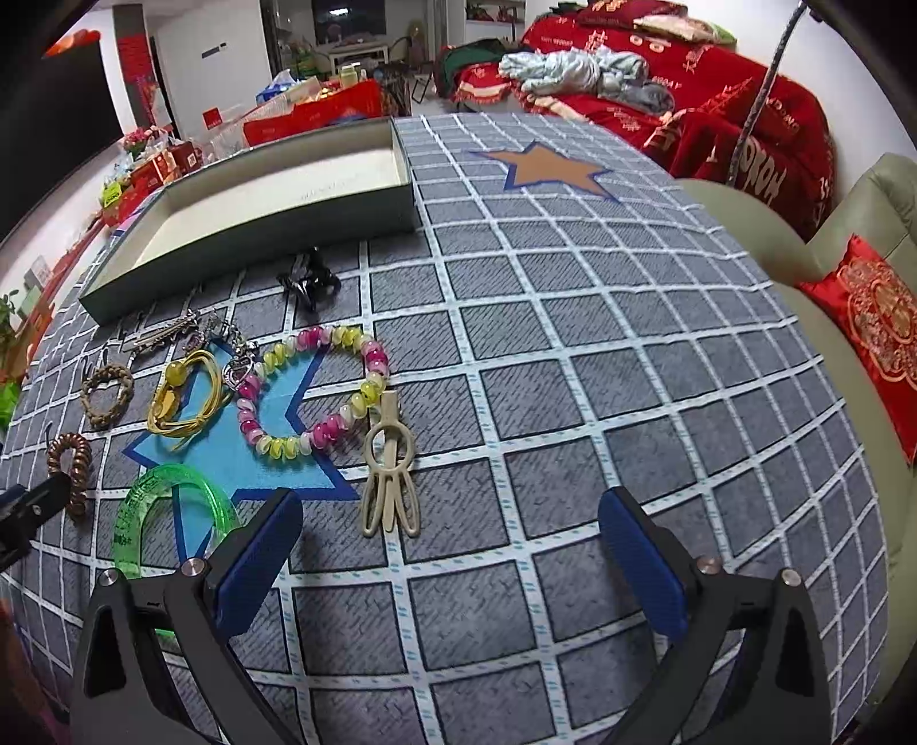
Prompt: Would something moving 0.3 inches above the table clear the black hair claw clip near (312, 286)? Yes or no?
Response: no

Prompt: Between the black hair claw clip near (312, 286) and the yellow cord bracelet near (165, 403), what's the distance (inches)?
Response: I get 4.0 inches.

